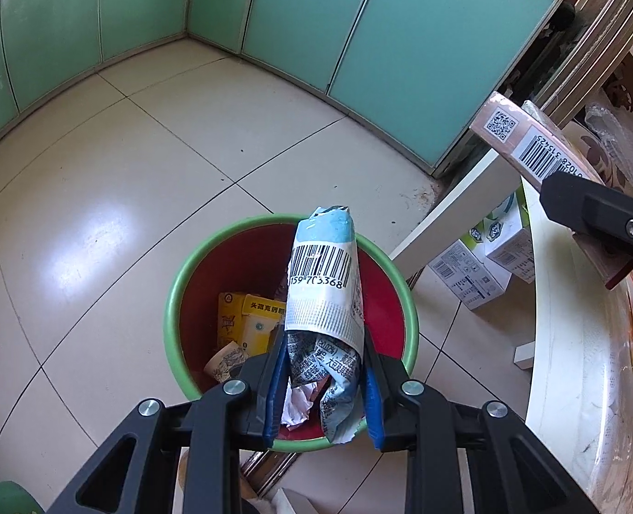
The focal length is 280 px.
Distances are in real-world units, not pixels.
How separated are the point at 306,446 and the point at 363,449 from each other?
30.3 cm

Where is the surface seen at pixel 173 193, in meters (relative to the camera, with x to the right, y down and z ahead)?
(-0.313, -0.141, 0.554)

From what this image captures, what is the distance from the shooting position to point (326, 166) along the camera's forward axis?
2.327 feet

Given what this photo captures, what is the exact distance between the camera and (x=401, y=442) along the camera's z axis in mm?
61

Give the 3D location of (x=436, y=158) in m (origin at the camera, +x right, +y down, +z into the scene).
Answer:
(0.353, -0.294, 0.751)

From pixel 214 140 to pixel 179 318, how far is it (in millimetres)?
579

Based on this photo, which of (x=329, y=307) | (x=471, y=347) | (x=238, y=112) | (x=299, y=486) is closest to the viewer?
(x=329, y=307)

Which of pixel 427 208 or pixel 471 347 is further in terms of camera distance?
pixel 427 208

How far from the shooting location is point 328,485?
37.1cm

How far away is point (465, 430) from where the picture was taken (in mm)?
60

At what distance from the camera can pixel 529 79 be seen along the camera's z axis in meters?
0.470

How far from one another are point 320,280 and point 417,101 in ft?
2.529

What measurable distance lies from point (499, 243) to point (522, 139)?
0.530 metres

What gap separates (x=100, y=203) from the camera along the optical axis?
491 millimetres

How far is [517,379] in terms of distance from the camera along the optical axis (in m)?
0.567

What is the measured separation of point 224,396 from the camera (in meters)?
0.070

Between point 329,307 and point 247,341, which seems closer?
point 329,307

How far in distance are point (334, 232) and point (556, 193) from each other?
0.269 feet

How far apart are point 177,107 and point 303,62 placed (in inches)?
16.74

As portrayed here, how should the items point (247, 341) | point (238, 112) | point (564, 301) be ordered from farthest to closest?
point (238, 112) > point (247, 341) > point (564, 301)

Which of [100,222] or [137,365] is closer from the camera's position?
[137,365]

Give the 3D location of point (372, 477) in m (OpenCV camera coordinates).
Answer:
(0.098, 0.400, 0.391)

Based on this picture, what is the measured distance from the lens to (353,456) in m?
0.406
